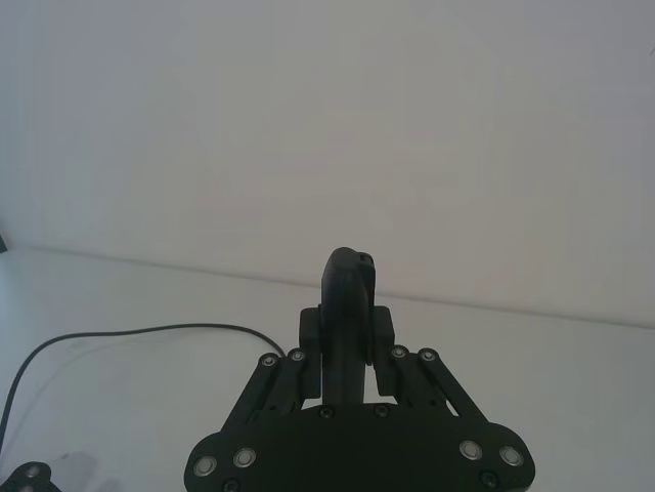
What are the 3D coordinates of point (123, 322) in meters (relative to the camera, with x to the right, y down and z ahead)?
(-0.270, 0.100, 0.524)

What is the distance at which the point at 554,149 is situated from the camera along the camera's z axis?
0.410 m

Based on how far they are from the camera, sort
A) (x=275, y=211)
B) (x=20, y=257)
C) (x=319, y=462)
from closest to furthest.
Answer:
(x=319, y=462) → (x=275, y=211) → (x=20, y=257)

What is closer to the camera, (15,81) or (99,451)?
(99,451)

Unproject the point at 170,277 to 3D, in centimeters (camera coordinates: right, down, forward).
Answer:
(-25.2, 5.0, 63.6)

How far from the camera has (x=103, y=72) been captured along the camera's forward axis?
0.541 metres

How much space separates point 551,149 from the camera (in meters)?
0.410

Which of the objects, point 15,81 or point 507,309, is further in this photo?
point 15,81

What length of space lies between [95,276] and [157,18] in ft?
1.340

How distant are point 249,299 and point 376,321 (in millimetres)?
421

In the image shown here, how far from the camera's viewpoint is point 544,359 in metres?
0.405

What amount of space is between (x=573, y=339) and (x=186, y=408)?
1.337ft

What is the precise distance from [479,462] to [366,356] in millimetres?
68

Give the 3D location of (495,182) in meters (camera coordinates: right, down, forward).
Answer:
(0.184, -0.070, 0.444)

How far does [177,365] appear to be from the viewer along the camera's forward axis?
437 millimetres

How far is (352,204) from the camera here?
51.5cm

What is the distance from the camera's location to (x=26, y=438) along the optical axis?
14.18 inches

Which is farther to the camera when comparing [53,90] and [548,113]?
[53,90]

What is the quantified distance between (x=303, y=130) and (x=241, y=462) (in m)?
0.436

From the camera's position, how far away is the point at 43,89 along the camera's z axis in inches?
23.06

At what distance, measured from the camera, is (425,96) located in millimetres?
427

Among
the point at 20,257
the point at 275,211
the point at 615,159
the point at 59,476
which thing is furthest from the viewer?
the point at 20,257

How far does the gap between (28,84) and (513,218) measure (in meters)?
0.700
